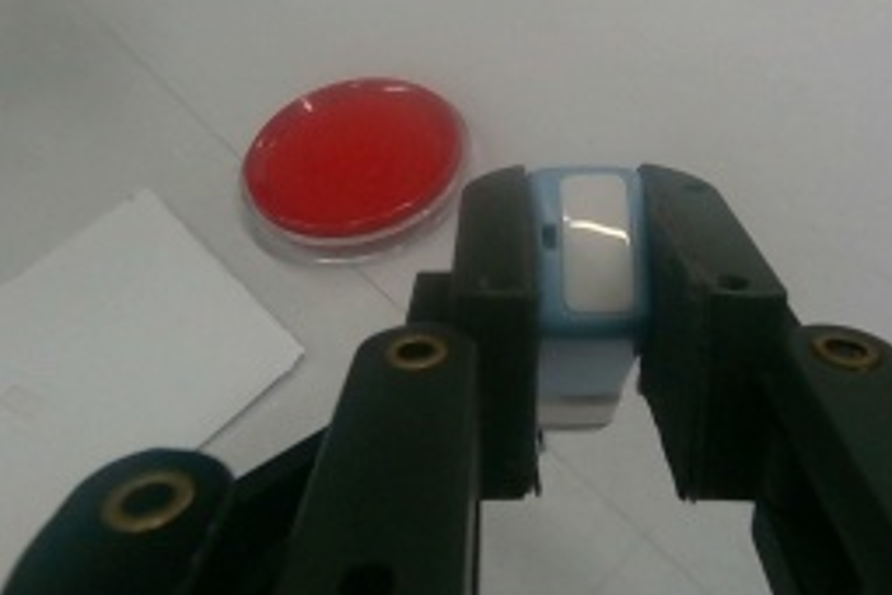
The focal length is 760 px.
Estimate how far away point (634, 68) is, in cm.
30.6
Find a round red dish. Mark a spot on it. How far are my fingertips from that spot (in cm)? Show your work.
Where the fingertips would meet: at (576, 232), depth ≈ 11.2 cm
Round red dish: at (355, 155), depth ≈ 26.5 cm
Ahead = object depth − fingertip depth = 26.5 − 11.2 = 15.3 cm
Right of the fingertips ≈ -6.5 cm
Down from the fingertips ≈ -1.8 cm
Distance = √(ahead² + right² + down²) = √(15.3² + (-6.5)² + (-1.8)²) = 16.7 cm
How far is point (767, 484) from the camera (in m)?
0.076
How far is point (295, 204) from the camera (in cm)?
25.1
